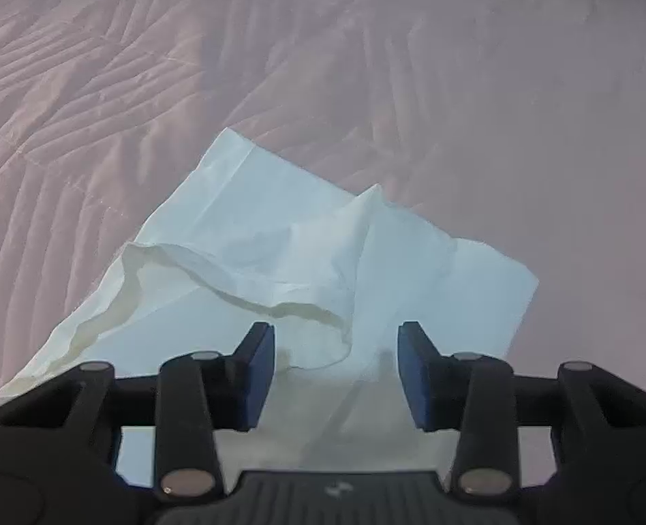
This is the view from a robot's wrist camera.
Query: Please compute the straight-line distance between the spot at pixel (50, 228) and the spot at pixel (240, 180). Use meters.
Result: Somewhere around 0.129m.
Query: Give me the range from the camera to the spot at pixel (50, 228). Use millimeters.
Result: It's 293mm away.
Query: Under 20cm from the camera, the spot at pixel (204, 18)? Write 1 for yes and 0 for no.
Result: 0
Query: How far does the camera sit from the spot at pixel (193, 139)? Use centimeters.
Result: Estimated at 32.9cm.
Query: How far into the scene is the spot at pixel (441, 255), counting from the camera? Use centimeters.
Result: It's roughly 28.7cm from the lens.
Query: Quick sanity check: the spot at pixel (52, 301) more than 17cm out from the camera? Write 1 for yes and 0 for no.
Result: 1
